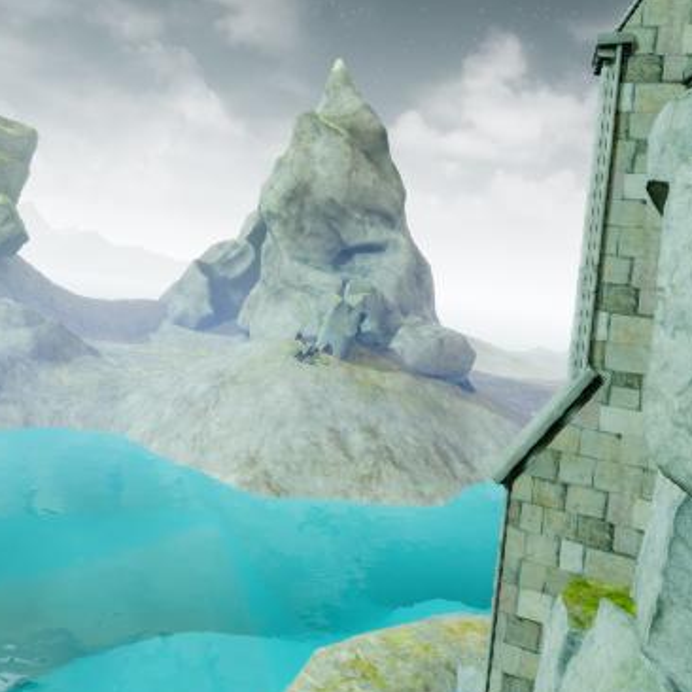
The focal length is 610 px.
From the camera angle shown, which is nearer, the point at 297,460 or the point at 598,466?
the point at 598,466

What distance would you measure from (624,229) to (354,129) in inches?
1952

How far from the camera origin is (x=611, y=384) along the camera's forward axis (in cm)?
912

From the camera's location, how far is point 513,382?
216 feet

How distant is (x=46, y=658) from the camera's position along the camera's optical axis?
25030mm

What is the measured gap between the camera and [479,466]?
43189mm

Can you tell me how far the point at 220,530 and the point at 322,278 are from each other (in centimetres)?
2432

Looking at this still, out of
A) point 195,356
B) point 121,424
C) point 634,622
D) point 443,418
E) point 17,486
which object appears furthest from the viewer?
point 195,356

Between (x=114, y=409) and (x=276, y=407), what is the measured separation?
40.4 feet

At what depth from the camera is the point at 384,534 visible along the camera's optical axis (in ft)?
111

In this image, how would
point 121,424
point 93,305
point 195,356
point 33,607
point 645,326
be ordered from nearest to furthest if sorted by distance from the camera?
point 645,326 → point 33,607 → point 121,424 → point 195,356 → point 93,305

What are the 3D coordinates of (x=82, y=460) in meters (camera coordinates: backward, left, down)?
(-37.80, 16.78, 7.05)

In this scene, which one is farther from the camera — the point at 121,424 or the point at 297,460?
the point at 121,424

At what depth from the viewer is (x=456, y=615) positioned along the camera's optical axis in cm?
2432

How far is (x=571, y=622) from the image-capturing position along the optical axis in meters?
7.32

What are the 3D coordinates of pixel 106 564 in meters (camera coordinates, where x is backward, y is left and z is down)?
(-28.75, 11.31, 10.00)

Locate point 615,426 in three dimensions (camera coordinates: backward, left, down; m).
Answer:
(-9.15, -3.68, 1.03)

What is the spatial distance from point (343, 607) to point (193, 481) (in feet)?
36.2

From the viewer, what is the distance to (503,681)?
9853 mm

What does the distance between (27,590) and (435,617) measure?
59.2ft

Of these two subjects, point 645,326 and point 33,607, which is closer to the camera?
point 645,326

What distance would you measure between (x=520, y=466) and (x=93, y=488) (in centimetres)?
3269

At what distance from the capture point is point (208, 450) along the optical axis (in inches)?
1422
